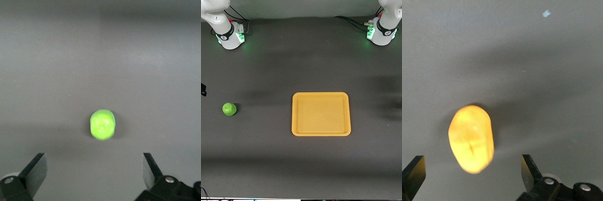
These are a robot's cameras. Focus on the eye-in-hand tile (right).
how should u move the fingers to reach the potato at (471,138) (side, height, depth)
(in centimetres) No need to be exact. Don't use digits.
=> One centimetre left, one centimetre up and four centimetres forward.
